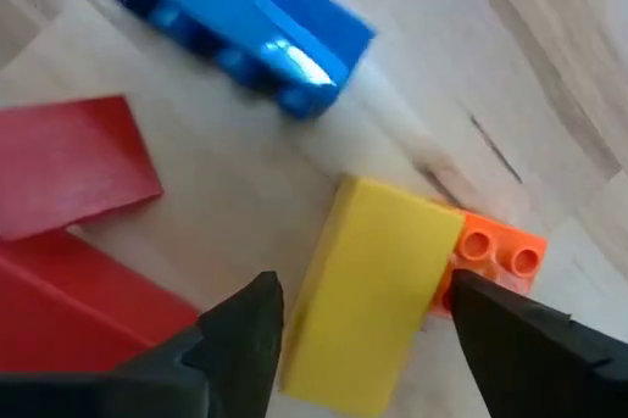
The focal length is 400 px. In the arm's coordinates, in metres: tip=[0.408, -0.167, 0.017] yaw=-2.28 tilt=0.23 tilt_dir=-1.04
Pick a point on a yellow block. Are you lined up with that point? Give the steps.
Yellow block: at (366, 293)
Going straight down, the gripper lands at: (374, 290)
Gap right in the image ≈ -0.004 m
Gap up in the image ≈ 0.002 m
Image right, in the arm's axes = (cos(yaw), sin(yaw)) = (cos(-2.28), sin(-2.28)) = (-0.651, -0.759)
Image up, in the arm's axes = (-sin(yaw), cos(yaw)) = (0.759, -0.651)
Move = gap right · image right + gap up · image up = -0.004 · (-0.651, -0.759) + 0.002 · (0.759, -0.651) = (0.004, 0.002) m
Goal = tip + move = (0.408, -0.167) + (0.004, 0.002) = (0.412, -0.165) m
Distance to move = √(0.004² + 0.002²) = 0.004 m
Lined up (within 0.02 m)? 0.004 < 0.02, so yes
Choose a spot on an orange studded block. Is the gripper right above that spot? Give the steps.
Orange studded block: at (494, 256)
Going straight down, the gripper lands at: (374, 290)
Gap right in the image ≈ 0.034 m
Gap up in the image ≈ 0.008 m
Image right, in the arm's axes = (cos(yaw), sin(yaw)) = (cos(-2.28), sin(-2.28)) = (-0.651, -0.759)
Image up, in the arm's axes = (-sin(yaw), cos(yaw)) = (0.759, -0.651)
Move = gap right · image right + gap up · image up = 0.034 · (-0.651, -0.759) + 0.008 · (0.759, -0.651) = (-0.016, -0.031) m
Goal = tip + move = (0.408, -0.167) + (-0.016, -0.031) = (0.392, -0.198) m
Distance to move = √((-0.016)² + (-0.031)²) = 0.035 m
Lined up (within 0.02 m)? 0.035 ≥ 0.02, so no
